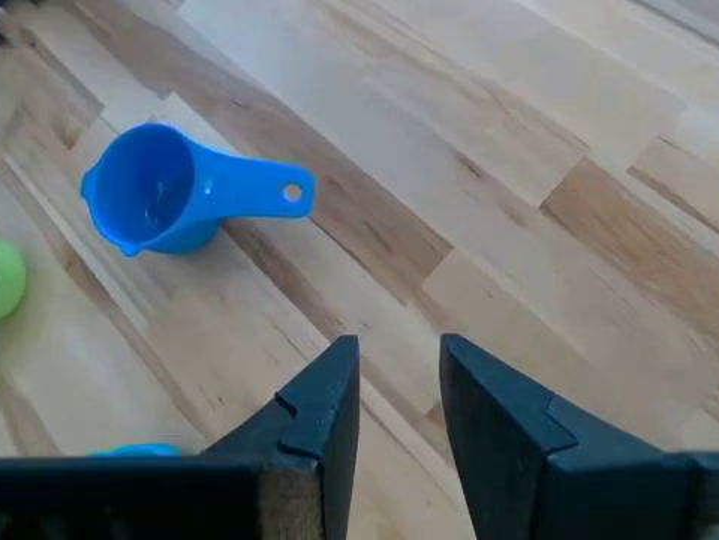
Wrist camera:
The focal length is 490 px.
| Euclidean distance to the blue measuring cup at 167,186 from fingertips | 27.4 centimeters. |
